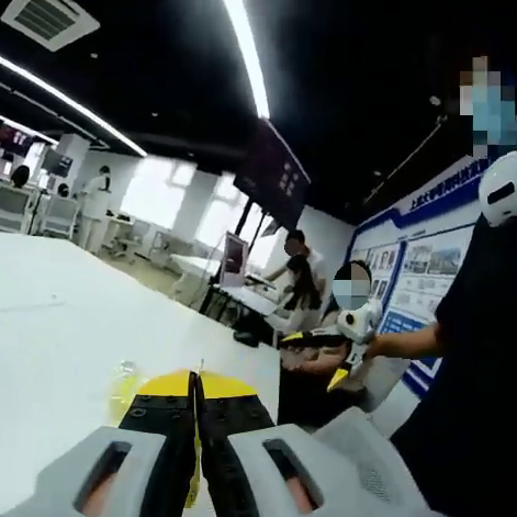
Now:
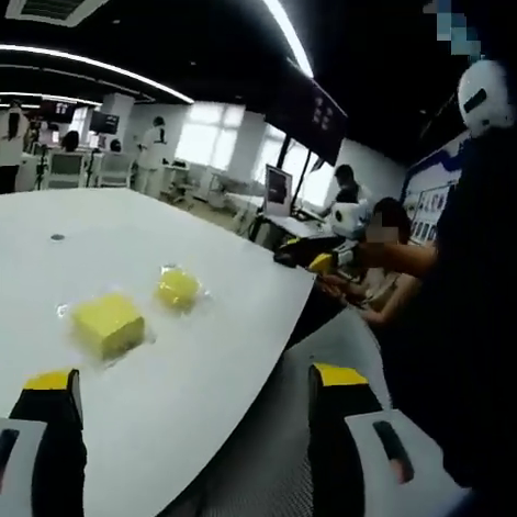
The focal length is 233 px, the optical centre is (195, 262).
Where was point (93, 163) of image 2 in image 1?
[40, 203]
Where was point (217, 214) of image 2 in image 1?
[159, 274]
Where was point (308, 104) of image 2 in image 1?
[277, 170]
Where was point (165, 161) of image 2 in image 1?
[110, 213]
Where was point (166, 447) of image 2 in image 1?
out of view
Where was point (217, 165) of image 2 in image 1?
[162, 222]
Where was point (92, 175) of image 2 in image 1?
[37, 216]
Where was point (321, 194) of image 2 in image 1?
[265, 256]
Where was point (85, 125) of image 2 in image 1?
[38, 162]
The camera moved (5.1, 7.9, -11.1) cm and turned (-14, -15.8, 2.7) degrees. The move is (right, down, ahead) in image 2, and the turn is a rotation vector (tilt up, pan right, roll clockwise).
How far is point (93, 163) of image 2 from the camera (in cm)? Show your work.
Match in image 1: (40, 203)
Lens distortion: too large to triangulate
Depth ~ 336.9 cm
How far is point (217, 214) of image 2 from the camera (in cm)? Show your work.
Match in image 1: (159, 274)
Lens distortion: small
Without the rotation = (159, 274) rotated by (14, 15.8, -2.7) degrees = (223, 216)
Disparity in x = 223 - 217 = 6 px, too small to triangulate
Depth ~ 476.1 cm
